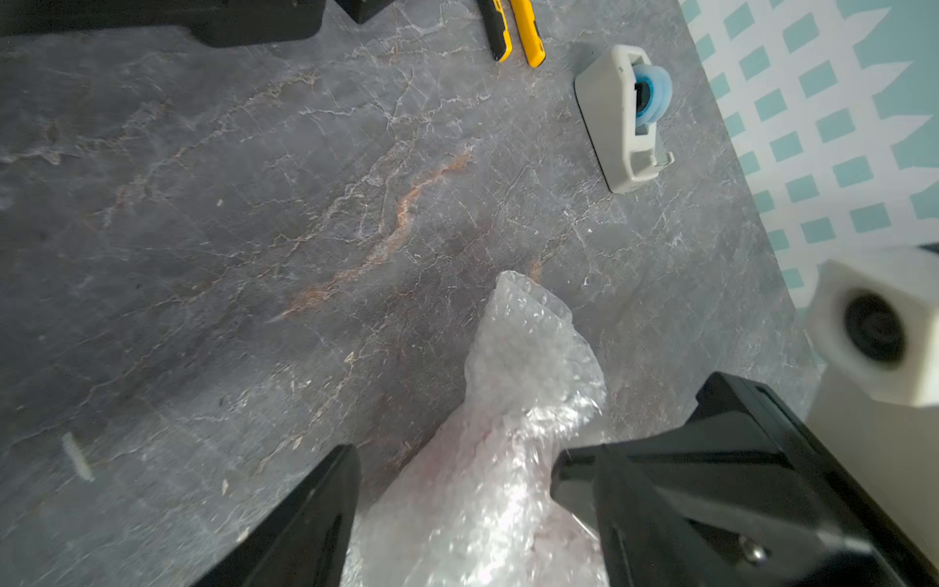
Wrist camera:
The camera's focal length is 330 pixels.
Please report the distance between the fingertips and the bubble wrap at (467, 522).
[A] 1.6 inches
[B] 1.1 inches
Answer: [A] 1.6 inches
